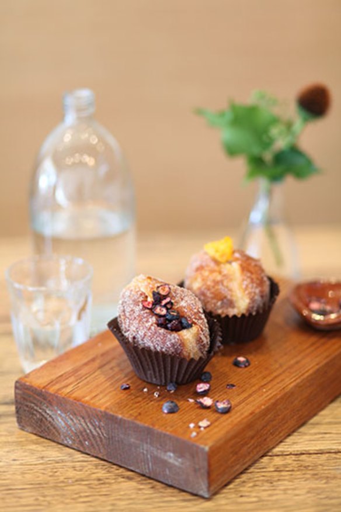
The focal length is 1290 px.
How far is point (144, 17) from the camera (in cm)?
170.1
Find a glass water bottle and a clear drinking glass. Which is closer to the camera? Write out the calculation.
Glass water bottle: pixel (86, 203), depth ≈ 125.6 cm
Clear drinking glass: pixel (49, 306), depth ≈ 112.5 cm
Depths: 112.5 < 125.6
Closer: clear drinking glass
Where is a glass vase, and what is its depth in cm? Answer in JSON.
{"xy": [271, 233], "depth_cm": 132.3}
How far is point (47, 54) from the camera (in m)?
1.714
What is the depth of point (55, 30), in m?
1.698
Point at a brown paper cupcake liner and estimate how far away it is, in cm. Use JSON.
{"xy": [167, 362], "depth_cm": 98.4}
